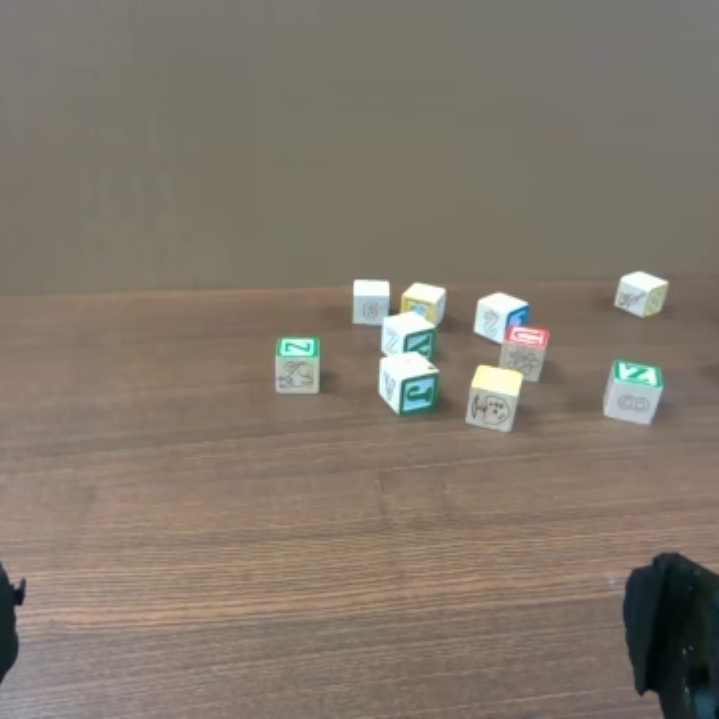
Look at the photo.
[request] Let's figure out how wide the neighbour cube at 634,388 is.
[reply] 3.3 cm
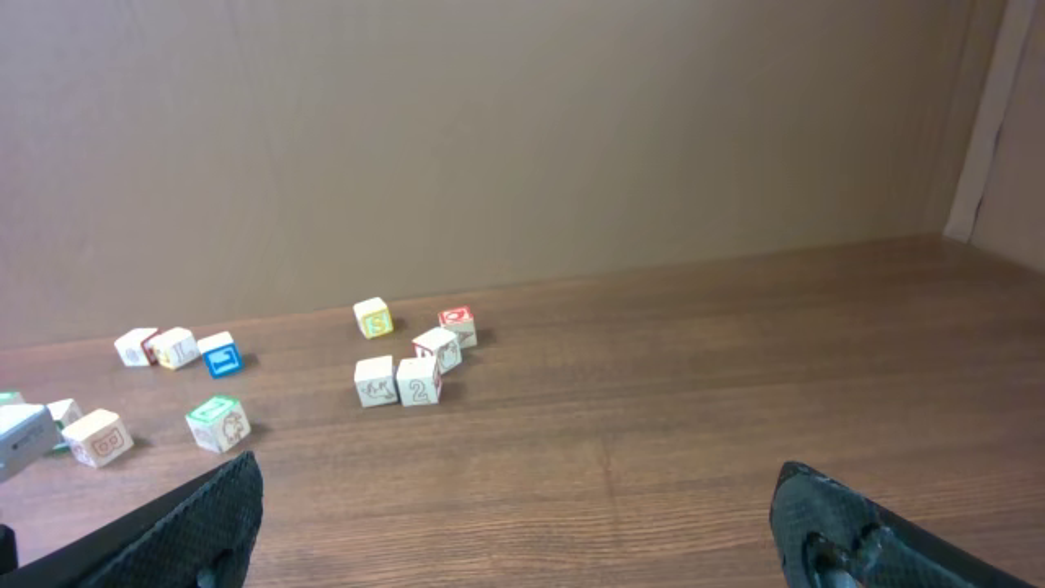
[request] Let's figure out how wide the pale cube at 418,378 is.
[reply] 3.5 cm
